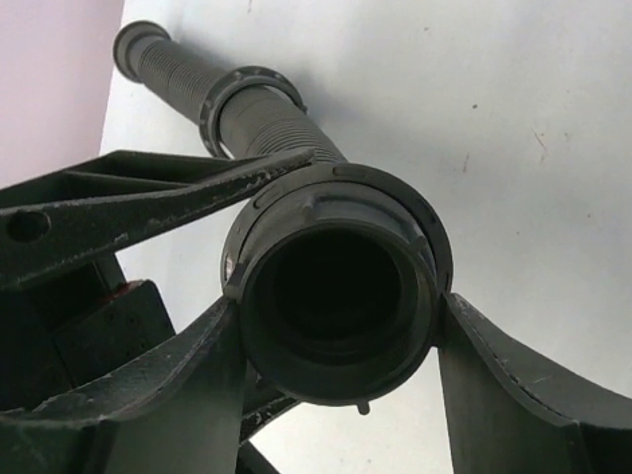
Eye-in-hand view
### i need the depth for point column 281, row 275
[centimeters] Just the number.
15.6

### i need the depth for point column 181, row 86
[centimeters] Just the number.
36.5

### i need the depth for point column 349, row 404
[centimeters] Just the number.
14.0

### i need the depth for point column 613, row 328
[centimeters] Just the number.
20.5

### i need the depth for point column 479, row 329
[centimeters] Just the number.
11.1

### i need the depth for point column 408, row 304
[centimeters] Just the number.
14.6

